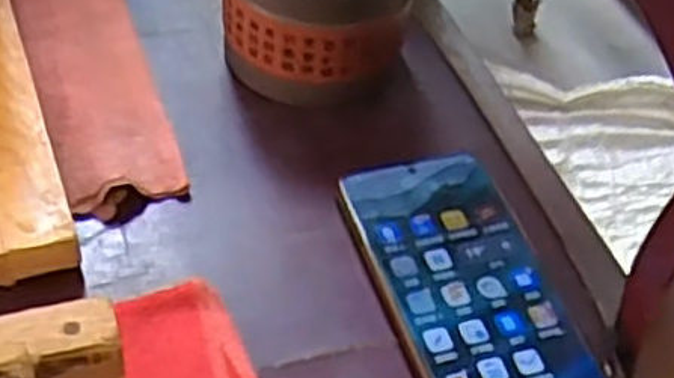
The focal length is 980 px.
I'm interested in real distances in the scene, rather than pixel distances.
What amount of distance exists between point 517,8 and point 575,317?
32.85 inches

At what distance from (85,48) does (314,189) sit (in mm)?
147

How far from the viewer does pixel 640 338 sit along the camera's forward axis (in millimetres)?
419

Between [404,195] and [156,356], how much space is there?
0.14 metres

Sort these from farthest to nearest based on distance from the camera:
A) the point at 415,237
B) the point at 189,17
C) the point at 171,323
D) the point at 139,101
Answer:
the point at 189,17 → the point at 139,101 → the point at 415,237 → the point at 171,323

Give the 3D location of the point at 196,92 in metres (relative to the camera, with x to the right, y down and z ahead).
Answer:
(-0.072, -0.049, 0.509)

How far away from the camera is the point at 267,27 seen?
48.2 cm

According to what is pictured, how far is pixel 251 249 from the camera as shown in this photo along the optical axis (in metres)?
0.45

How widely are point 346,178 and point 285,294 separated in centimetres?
6.7

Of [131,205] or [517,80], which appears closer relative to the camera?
[131,205]

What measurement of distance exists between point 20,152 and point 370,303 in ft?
0.56

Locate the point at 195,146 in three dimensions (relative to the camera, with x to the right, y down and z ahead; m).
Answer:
(-0.069, -0.020, 0.482)

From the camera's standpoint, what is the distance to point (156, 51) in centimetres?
52.6

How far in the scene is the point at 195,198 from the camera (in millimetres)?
465

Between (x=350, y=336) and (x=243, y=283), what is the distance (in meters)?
0.05

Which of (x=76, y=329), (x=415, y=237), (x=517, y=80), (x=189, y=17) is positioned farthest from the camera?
(x=517, y=80)

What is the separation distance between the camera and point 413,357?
1.354 feet

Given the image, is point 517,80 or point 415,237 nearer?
point 415,237

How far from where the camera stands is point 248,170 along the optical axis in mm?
479

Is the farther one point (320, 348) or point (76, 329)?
point (320, 348)

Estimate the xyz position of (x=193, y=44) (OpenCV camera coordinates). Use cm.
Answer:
(-7.8, -7.8, 53.7)

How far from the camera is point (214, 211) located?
0.46 m

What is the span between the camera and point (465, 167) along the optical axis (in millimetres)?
482
